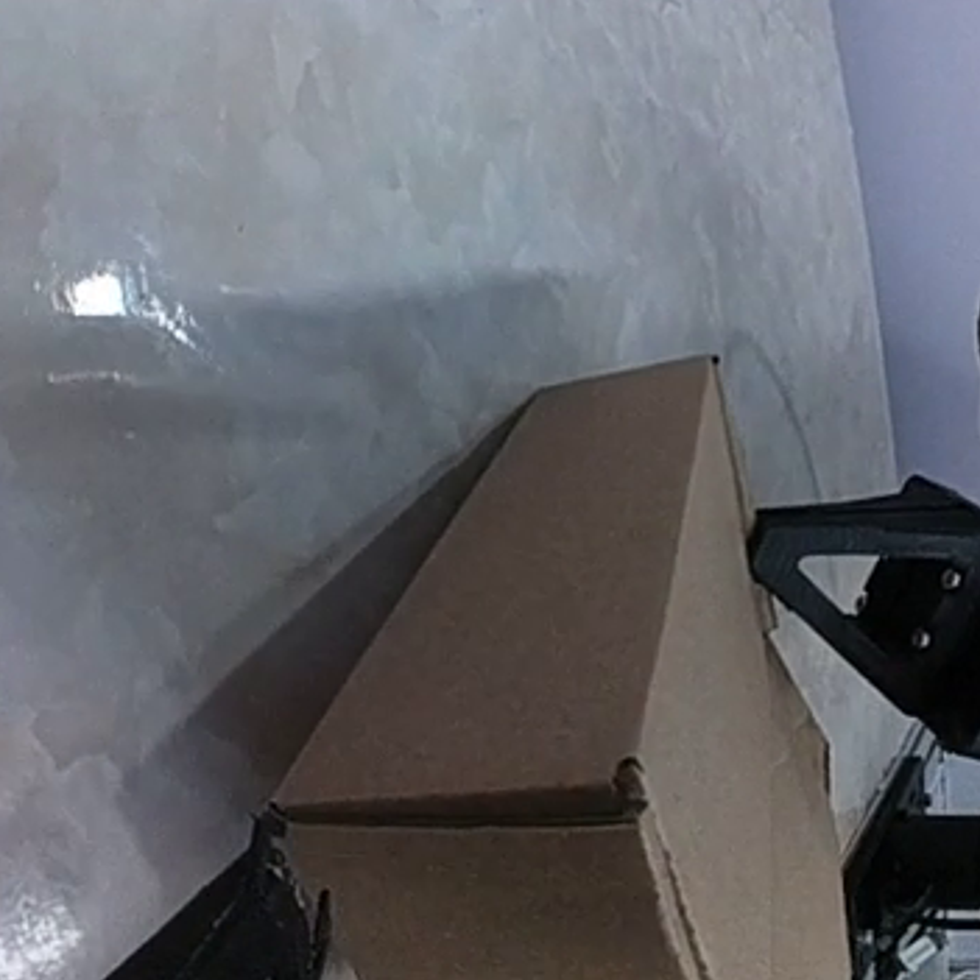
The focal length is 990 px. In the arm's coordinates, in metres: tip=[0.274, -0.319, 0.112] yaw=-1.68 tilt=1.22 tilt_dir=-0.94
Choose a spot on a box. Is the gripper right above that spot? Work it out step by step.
Box: at (557, 797)
Where the gripper would land: (304, 839)
Offset right in the picture ≈ 0.012 m
Offset up in the picture ≈ 0.007 m
Picture right, in the arm's axes = (cos(yaw), sin(yaw)) = (cos(-1.68), sin(-1.68)) = (-0.109, -0.994)
Picture up, in the arm's axes = (-sin(yaw), cos(yaw)) = (0.994, -0.109)
Move = offset right · picture right + offset up · picture up = 0.012 · (-0.109, -0.994) + 0.007 · (0.994, -0.109) = (0.006, -0.013) m
Target = tip + move = (0.274, -0.319) + (0.006, -0.013) = (0.280, -0.332) m
Length of the move = √(0.006² + (-0.013)²) = 0.014 m
Lined up (within 0.02 m)? 0.014 < 0.02, so yes
